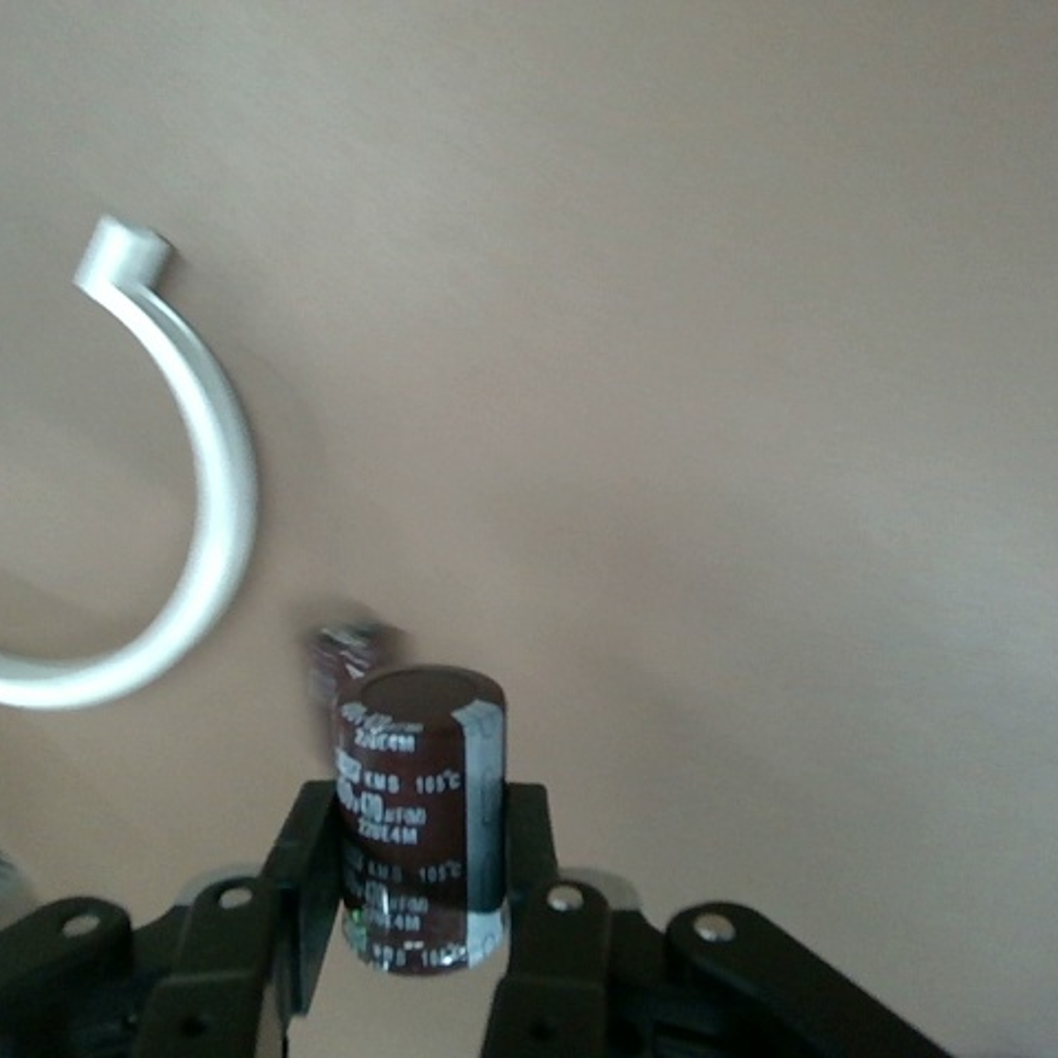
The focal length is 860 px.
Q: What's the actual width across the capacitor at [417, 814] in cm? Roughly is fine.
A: 3 cm
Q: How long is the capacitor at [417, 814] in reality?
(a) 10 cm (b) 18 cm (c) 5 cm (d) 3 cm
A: (c) 5 cm
